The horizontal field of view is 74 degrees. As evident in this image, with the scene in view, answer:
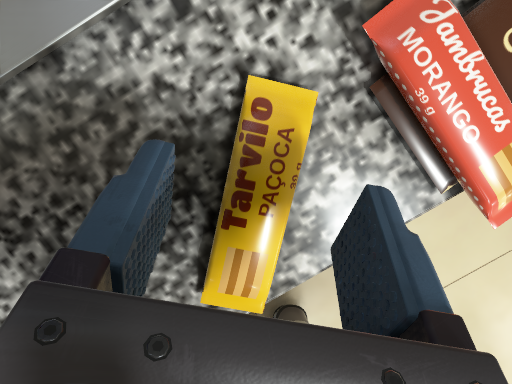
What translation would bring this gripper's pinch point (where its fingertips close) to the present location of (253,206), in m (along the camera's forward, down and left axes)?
(0.040, 0.004, 0.004)

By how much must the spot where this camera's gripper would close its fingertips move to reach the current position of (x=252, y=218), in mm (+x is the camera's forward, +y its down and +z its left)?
(42, 10, 4)

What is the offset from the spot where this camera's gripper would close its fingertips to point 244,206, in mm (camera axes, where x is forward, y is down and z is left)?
(40, 4, 8)

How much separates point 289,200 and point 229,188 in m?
0.03

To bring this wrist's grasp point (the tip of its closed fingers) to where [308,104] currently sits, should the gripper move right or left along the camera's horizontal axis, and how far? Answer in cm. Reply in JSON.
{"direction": "right", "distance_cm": 2.4}

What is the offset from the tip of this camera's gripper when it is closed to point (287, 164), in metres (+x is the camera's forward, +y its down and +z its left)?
(0.037, -0.017, -0.013)

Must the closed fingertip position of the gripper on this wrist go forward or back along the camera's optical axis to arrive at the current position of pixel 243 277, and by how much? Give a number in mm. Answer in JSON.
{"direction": "forward", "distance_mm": 48}

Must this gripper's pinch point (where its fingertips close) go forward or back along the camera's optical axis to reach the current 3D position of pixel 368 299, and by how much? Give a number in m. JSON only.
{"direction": "back", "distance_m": 0.027}

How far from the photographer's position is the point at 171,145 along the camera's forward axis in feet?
0.37

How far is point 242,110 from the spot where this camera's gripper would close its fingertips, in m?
0.06

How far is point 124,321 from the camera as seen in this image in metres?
0.06

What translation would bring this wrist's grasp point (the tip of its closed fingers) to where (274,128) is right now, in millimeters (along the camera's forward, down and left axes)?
(33, -35, -7)

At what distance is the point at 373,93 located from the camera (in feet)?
0.59

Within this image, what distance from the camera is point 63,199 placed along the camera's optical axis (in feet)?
0.60

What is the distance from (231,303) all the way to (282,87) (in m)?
0.12

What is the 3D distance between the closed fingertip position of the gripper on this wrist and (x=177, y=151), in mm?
70

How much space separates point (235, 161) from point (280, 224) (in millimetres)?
40

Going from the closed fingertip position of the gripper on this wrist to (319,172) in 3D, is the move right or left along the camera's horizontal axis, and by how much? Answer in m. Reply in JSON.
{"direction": "right", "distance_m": 0.033}

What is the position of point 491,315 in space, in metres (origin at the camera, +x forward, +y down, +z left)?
(1.226, 0.448, -0.854)

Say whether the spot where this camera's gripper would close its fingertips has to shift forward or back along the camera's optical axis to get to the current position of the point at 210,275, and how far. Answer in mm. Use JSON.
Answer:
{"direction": "forward", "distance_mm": 47}
